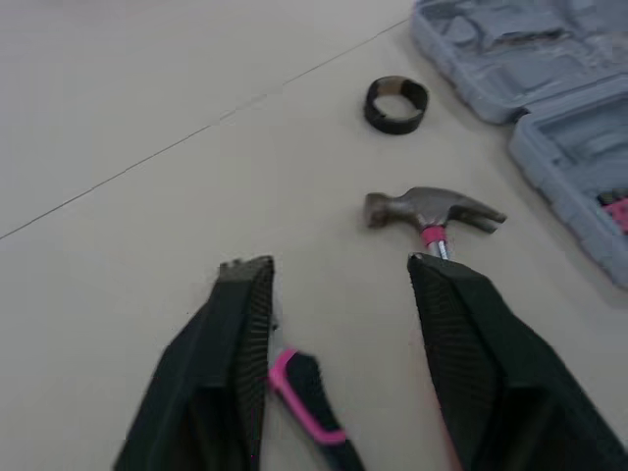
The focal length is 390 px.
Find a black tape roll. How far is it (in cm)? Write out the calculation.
Position in the image: (395, 83)
Endpoints: (367, 94), (423, 116)
Apparent size = √((423 − 367)² + (116 − 94)²) = 60 px
Actual size ≈ 4.2 cm
Distance from the camera = focal length × actual size / apparent size = 390 × 4.2 / 60 = 27.3 cm
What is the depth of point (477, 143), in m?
0.25
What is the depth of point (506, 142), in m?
0.25
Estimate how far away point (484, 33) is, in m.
0.30
